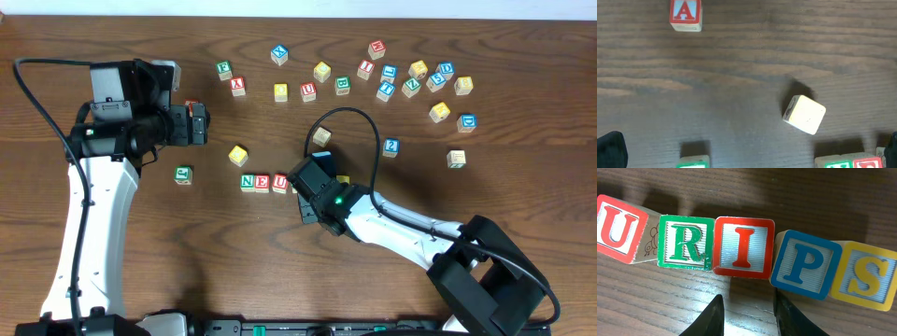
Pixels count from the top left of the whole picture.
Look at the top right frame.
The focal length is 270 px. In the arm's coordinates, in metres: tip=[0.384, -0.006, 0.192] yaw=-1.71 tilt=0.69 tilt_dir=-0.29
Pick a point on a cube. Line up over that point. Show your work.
Cube: pixel (685, 12)
Going straight down, the gripper lands at: (728, 124)
Error right in the picture ≈ -0.049 m
Error up in the picture ≈ 0.111 m
Picture right, in the arm's axes = (cos(yaw), sin(yaw)) = (cos(-1.71), sin(-1.71)) = (-0.139, -0.990)
Picture up, in the arm's axes = (-sin(yaw), cos(yaw)) = (0.990, -0.139)
Move = error right × picture right + error up × picture up = -0.049 × (-0.139, -0.990) + 0.111 × (0.990, -0.139) = (0.117, 0.033) m
Target = tip + move = (0.384, -0.006) + (0.117, 0.033) = (0.501, 0.027) m
Distance to move = √(0.117² + 0.033²) = 0.122 m
Lined up before moving (within 0.02 m)? 0.122 ≥ 0.02, so no
